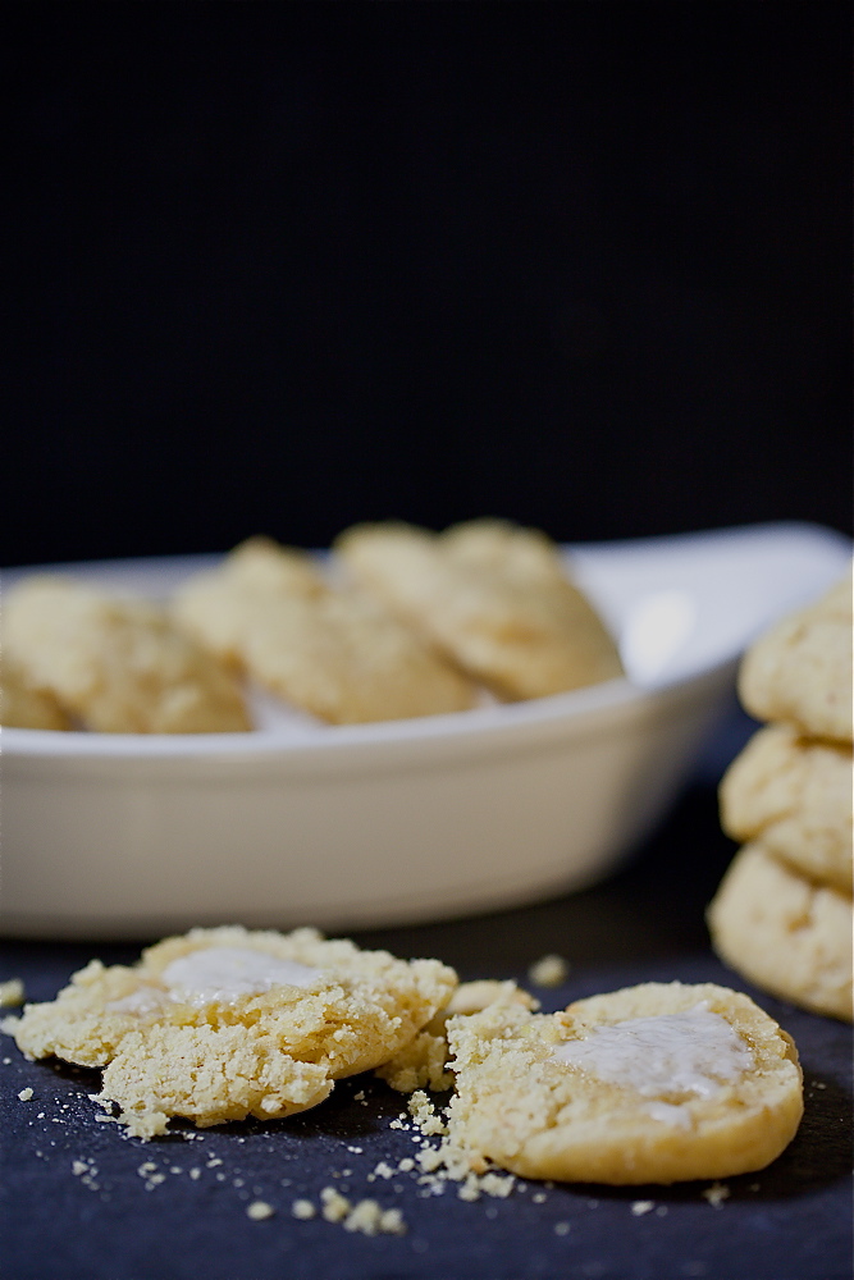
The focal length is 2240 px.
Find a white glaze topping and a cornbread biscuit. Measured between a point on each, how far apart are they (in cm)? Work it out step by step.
White glaze topping: at (663, 1054), depth ≈ 32.7 cm
Cornbread biscuit: at (236, 1022), depth ≈ 34.1 cm
Offset across the image ≈ 6.4 cm
Depth offset = 34.1 - 32.7 = 1.4 cm
Distance = sqrt(offset across the image^2 + depth offset^2) = sqrt(6.4^2 + 1.4^2) = 6.6 cm
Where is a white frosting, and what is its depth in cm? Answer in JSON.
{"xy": [217, 981], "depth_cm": 35.0}
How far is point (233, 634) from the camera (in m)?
0.441
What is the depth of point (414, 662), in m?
0.430
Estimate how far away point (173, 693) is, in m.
0.416
